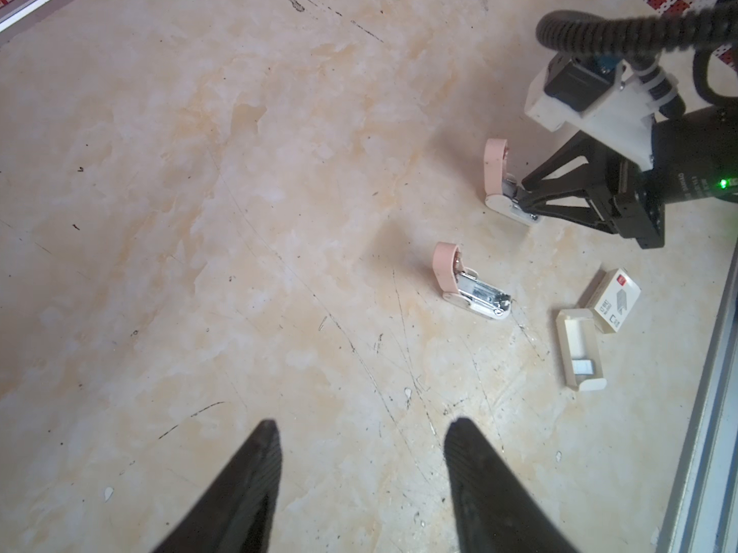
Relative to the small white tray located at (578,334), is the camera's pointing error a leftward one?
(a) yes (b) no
(a)
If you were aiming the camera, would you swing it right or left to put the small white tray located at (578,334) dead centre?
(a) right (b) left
(a)
